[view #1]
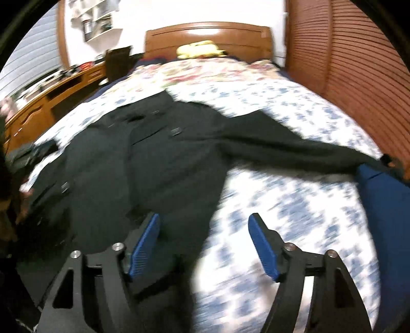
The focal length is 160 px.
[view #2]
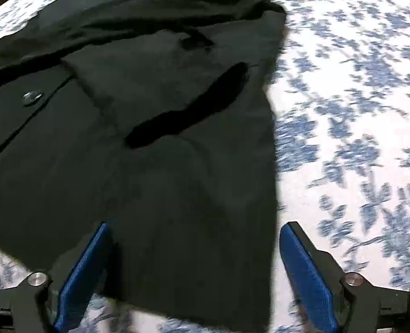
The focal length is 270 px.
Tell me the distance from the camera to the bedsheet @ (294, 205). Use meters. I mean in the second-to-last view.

I'd estimate 0.209 m.

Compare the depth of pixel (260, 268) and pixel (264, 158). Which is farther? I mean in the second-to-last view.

Farther: pixel (264, 158)

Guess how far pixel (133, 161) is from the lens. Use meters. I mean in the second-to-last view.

Close to 0.284 m.

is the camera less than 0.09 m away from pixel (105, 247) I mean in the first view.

no

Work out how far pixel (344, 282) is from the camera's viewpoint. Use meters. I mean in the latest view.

It's roughly 0.074 m from the lens.

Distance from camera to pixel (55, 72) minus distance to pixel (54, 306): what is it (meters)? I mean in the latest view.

0.180 m farther.

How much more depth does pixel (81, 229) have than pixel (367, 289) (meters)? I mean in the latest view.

Looks like 0.074 m.

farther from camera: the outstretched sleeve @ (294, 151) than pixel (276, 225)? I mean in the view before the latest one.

yes

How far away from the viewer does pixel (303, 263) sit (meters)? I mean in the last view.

0.095 m.

